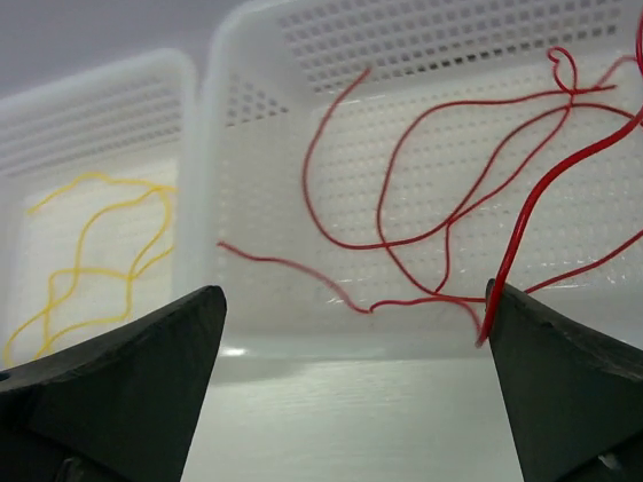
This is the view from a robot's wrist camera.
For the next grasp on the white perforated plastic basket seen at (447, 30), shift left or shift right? I'd say right.
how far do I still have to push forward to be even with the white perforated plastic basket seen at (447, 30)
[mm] 256 mm in the pointing direction.
